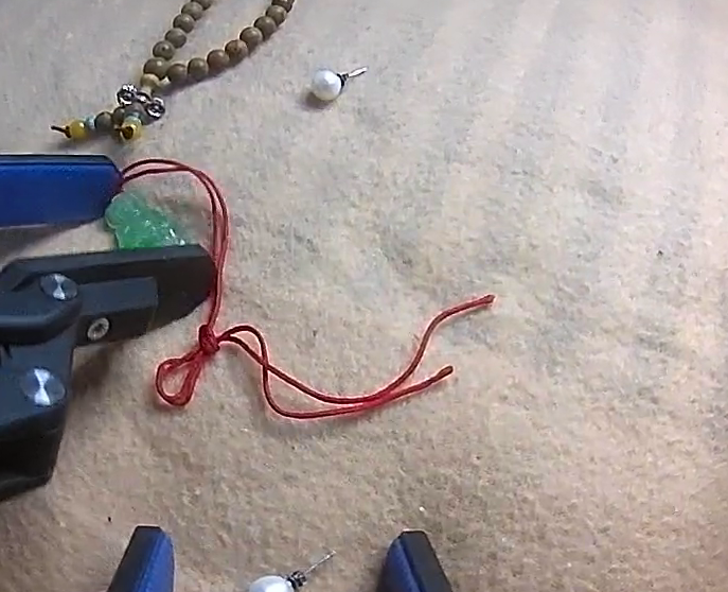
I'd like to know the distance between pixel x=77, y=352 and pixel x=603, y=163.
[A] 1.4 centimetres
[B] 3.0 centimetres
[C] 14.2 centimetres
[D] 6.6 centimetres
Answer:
[C] 14.2 centimetres
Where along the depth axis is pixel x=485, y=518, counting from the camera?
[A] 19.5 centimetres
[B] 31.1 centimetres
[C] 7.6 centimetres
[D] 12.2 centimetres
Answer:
[D] 12.2 centimetres
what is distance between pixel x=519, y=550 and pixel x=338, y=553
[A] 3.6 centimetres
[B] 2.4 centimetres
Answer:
[A] 3.6 centimetres
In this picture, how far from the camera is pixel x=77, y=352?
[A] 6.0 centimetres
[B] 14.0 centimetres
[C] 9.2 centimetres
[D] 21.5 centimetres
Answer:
[B] 14.0 centimetres
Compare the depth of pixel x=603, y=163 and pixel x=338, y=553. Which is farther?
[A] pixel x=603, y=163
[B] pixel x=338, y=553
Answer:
[A] pixel x=603, y=163
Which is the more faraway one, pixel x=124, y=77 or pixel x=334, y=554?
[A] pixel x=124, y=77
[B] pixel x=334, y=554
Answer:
[A] pixel x=124, y=77
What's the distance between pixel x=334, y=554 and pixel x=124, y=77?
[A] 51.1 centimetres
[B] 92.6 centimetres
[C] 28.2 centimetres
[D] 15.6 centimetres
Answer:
[D] 15.6 centimetres
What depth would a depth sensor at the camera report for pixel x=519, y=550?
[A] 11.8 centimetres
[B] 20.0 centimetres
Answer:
[A] 11.8 centimetres
